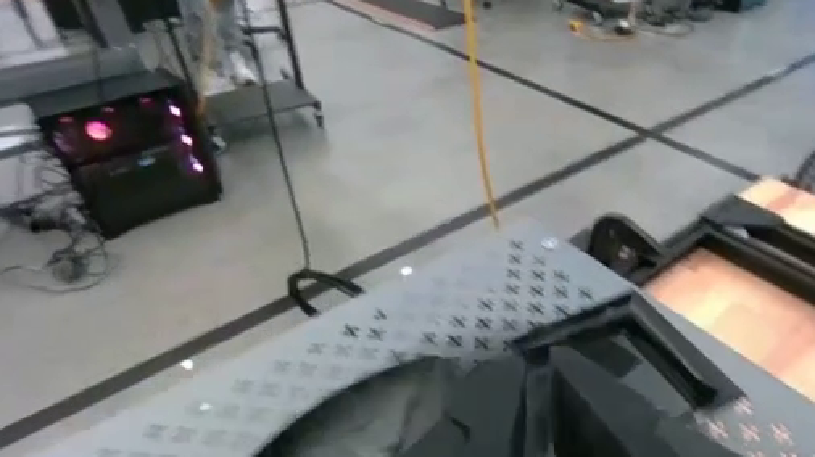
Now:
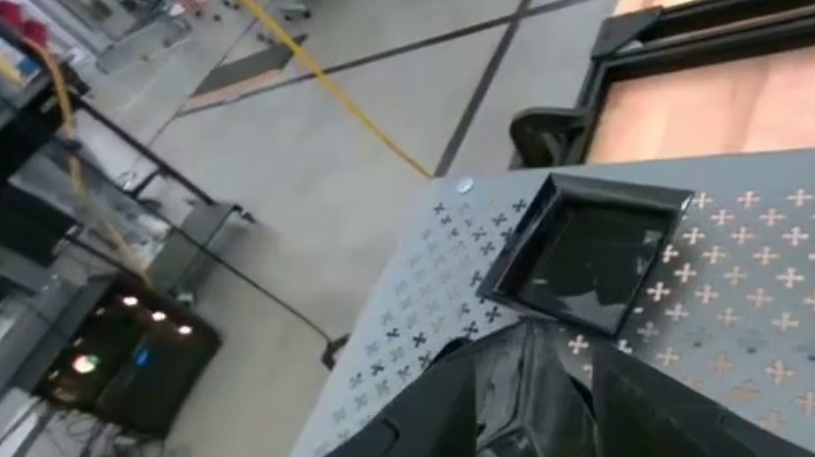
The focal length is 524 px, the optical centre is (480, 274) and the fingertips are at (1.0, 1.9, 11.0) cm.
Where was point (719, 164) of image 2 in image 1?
[772, 387]
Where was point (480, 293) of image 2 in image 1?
[511, 342]
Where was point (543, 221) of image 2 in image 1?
[601, 322]
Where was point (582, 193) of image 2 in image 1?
[645, 325]
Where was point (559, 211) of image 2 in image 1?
[616, 324]
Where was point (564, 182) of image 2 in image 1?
[637, 306]
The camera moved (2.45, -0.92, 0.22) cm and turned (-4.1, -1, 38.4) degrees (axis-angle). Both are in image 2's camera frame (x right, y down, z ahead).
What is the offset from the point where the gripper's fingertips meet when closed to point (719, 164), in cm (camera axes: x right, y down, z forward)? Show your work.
In image 1: (772, 387)
Lens distortion: small
With the camera's turn undone = (772, 387) rotated by (4.1, 1, -38.4) degrees = (779, 142)
Parallax in x = 779 - 719 = 60 px
Pixels from centre = 779 - 480 = 299 px
Depth = (focal length * move right - pixels from centre * move ahead) / parallax = (524 * 2.45 - 299 * 0.22) / 60 = (1283.8 - 65.78) / 60 = 1218.02 / 60 = 20.3 cm
Right of the camera = (x - centre x) * depth / focal length = (719 - 480) * 20.3 / 524 = 9.3 cm
Down from the camera = (y - centre y) * depth / focal length = (164 - 274) * 20.3 / 524 = -4.3 cm
From the fingertips = (right, down, depth) - fingertips = (9.3, -4.3, 20.3) - (1.0, 1.9, 11.0) = (8.3, -6.2, 9.3) cm
Between the fingers? no
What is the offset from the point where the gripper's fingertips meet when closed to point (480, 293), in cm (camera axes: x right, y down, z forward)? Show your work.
In image 1: (511, 342)
Lens distortion: small
With the camera's turn undone = (511, 342) rotated by (4.1, 1, -38.4) degrees = (543, 270)
Parallax in x = 543 - 480 = 63 px
Pixels from centre = 543 - 480 = 63 px
Depth = (focal length * move right - pixels from centre * move ahead) / parallax = (524 * 2.45 - 63 * 0.22) / 63 = (1283.8 - 13.86) / 63 = 1269.94 / 63 = 20.2 cm
Right of the camera = (x - centre x) * depth / focal length = (480 - 480) * 20.2 / 524 = 0.0 cm
Down from the camera = (y - centre y) * depth / focal length = (293 - 274) * 20.2 / 524 = 0.7 cm
From the fingertips = (right, down, depth) - fingertips = (0.0, 0.7, 20.2) - (1.0, 1.9, 11.0) = (-1.0, -1.2, 9.2) cm
Between the fingers? no
